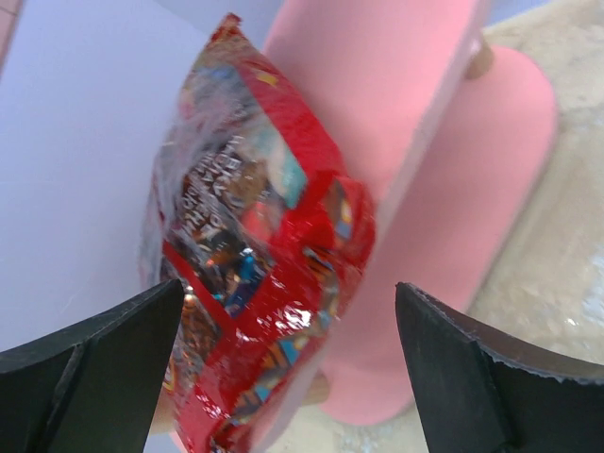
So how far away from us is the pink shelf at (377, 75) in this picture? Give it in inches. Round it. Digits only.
8
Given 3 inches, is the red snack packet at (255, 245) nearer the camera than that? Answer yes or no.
No
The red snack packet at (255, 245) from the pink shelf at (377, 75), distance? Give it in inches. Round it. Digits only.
5
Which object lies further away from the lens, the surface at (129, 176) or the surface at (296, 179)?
surface at (129, 176)
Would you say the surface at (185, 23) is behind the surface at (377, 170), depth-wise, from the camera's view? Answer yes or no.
Yes
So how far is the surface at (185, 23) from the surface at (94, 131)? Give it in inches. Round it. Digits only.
7
